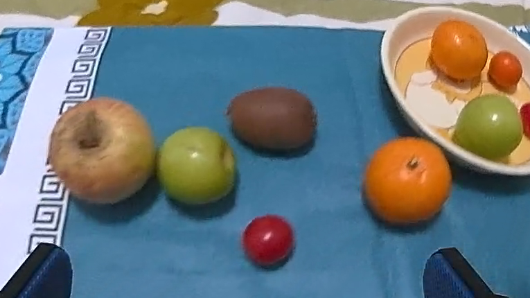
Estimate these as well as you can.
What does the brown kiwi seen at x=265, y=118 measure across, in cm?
Approx. 6 cm
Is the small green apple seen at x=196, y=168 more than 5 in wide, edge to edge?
No
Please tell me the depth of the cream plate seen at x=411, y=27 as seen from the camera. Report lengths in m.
Approx. 0.39 m
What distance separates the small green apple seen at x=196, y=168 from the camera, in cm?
Approx. 26 cm
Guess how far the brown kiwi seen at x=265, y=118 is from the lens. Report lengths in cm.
Approx. 31 cm
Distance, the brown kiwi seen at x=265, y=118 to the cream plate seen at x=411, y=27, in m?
Approx. 0.19 m
